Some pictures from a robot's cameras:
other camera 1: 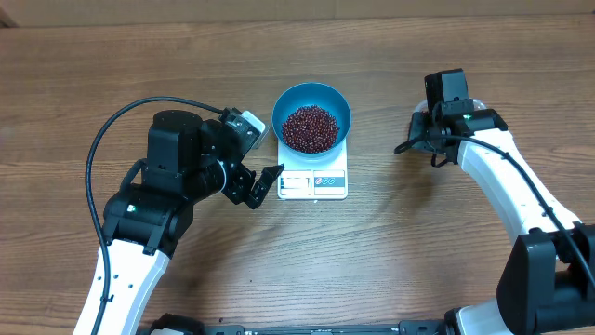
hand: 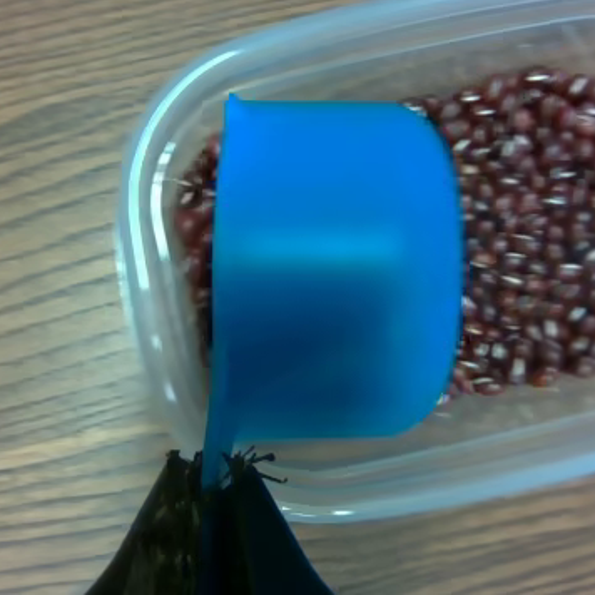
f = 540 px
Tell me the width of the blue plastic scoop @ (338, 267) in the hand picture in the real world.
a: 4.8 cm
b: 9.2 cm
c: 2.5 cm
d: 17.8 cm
a
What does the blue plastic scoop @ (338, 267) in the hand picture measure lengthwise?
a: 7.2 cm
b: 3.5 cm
a
